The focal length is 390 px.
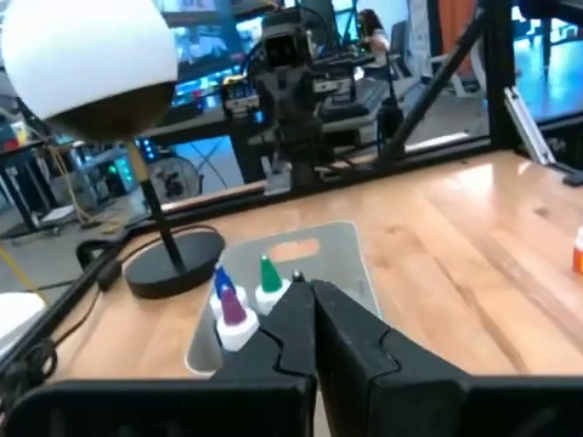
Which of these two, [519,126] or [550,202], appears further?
[519,126]

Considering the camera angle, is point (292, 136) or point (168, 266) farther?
point (292, 136)

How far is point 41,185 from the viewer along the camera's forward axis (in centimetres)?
394.7

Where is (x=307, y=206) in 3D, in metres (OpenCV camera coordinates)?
(0.027, -0.020, 0.694)

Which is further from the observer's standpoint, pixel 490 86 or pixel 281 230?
pixel 490 86

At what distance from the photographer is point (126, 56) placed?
43.2 centimetres

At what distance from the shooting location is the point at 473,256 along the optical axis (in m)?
0.440

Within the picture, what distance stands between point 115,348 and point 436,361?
45.0cm

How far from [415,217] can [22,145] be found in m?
4.201

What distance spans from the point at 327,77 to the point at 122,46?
25.5cm

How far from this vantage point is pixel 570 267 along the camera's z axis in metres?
0.387

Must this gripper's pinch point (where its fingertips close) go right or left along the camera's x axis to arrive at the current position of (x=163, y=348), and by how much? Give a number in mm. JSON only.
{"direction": "left", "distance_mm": 142}

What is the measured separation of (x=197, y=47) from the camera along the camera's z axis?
4.754 feet

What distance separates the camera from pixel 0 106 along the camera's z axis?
3.680m

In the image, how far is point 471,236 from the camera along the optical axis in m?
0.481

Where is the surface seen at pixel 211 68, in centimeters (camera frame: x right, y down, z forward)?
(-31.2, -58.4, 152.0)

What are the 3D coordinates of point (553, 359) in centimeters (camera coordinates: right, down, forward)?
(19.3, 10.5, 29.7)

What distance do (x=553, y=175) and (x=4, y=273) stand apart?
3642 millimetres

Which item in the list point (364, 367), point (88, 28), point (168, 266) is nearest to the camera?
point (364, 367)

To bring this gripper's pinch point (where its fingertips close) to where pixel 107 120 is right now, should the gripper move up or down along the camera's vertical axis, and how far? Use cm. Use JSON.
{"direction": "up", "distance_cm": 13.6}

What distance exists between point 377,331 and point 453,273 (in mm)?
381

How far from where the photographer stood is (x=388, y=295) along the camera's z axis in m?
0.411

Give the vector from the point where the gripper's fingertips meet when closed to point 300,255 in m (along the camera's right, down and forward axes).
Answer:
(0.005, 0.020, 0.321)

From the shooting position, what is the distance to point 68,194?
4110 millimetres

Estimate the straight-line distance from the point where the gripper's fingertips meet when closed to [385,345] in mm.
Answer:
43

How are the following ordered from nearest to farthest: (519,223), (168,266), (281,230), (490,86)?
(519,223) < (168,266) < (281,230) < (490,86)

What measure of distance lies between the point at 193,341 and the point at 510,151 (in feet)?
2.148
